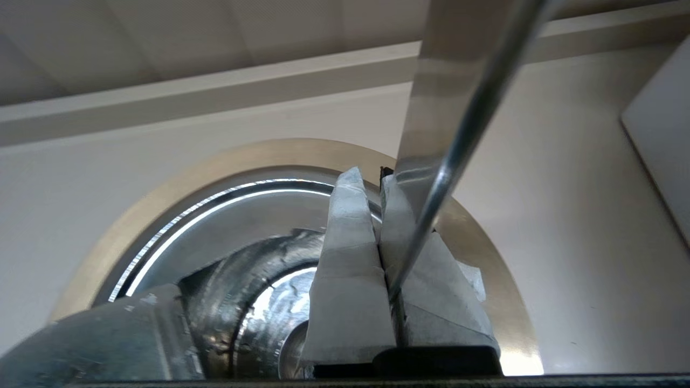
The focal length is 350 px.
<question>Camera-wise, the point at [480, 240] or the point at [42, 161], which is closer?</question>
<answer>The point at [480, 240] is nearer.</answer>
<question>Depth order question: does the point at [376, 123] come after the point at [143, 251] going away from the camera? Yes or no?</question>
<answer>Yes.</answer>
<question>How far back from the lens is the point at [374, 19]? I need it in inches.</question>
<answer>I'd estimate 10.4 inches.</answer>
